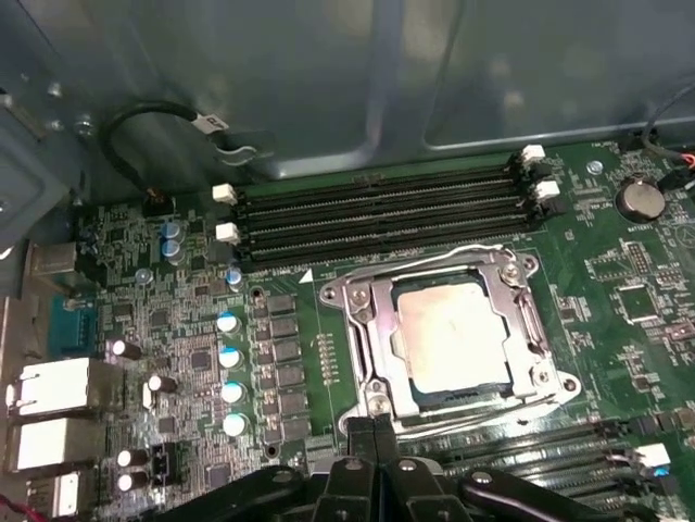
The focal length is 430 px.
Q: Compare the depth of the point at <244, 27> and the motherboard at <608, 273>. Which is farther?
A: motherboard at <608, 273>
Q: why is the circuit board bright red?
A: it's not red, it's green
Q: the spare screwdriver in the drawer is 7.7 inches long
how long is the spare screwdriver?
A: 7.7 inches
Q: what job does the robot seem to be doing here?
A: working on a computer's insides
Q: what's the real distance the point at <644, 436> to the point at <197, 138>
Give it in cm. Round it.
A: 22
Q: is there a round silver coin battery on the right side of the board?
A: yes, there's one near the upper right.
